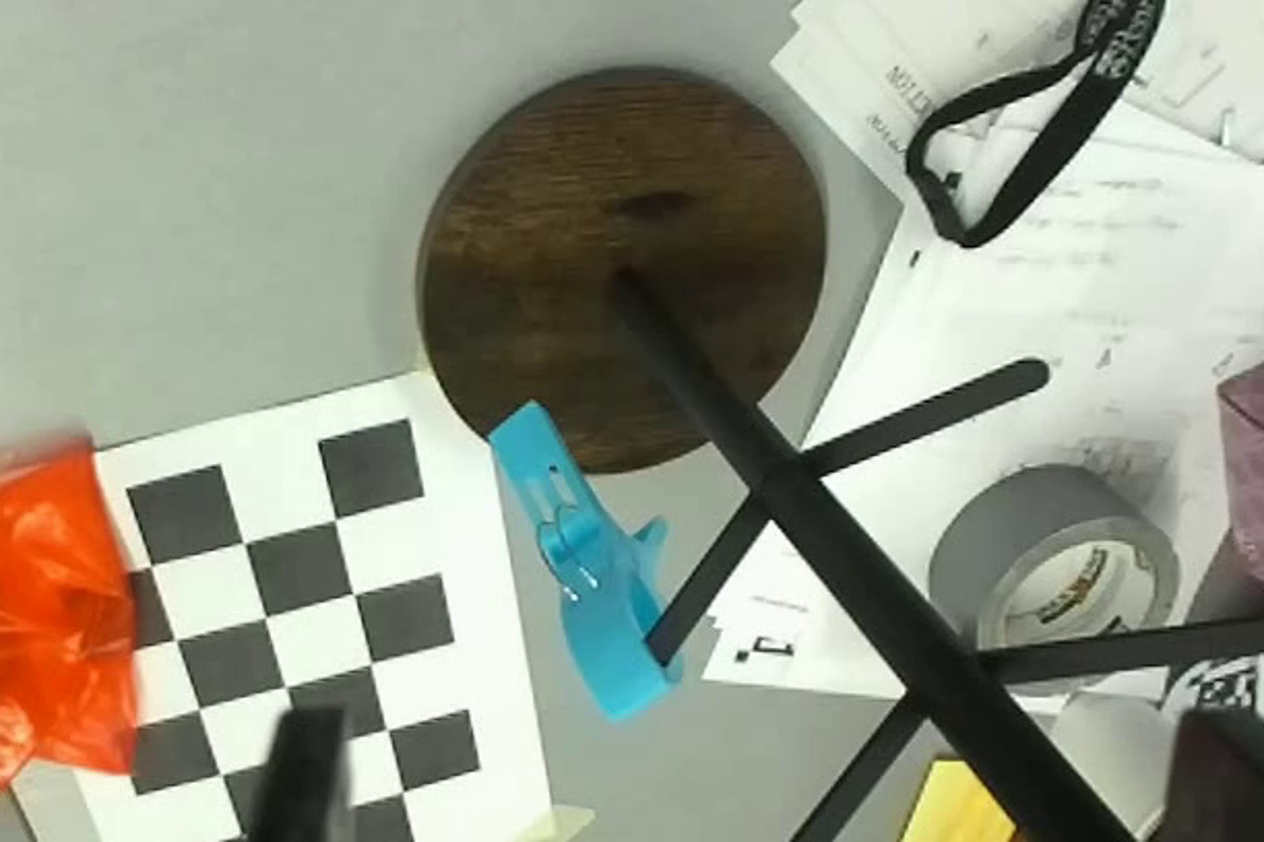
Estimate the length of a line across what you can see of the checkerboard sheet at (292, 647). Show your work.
True span ≈ 17.8 cm
Edges: (132, 678), (518, 606)
Span in the image = sqrt((518 - 132)^2 + (678 - 606)^2) = 393 px
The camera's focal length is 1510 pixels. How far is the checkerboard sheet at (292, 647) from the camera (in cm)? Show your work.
Distance = focal length * true span / span in the image = 1510 * 17.8 / 393 = 68.4 cm
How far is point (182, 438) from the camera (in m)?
0.619
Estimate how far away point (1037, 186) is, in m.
0.612
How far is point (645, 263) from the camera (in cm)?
59.9
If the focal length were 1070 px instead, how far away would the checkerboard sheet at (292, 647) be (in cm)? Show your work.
Distance = focal length * true span / span in the image = 1070 * 17.8 / 393 = 48.5 cm
